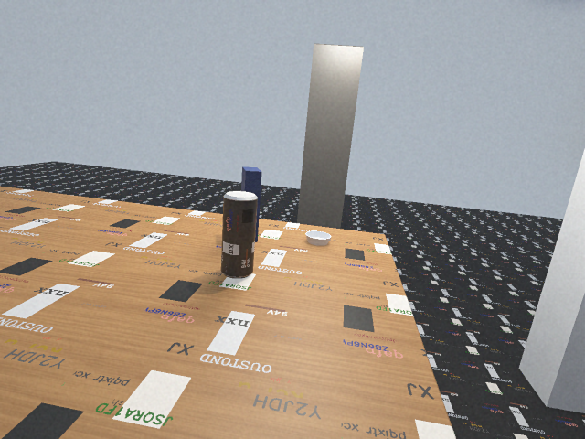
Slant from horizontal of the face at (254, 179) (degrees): 90
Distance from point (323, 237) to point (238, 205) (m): 0.31
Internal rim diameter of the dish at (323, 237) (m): 0.05
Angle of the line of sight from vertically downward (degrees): 75
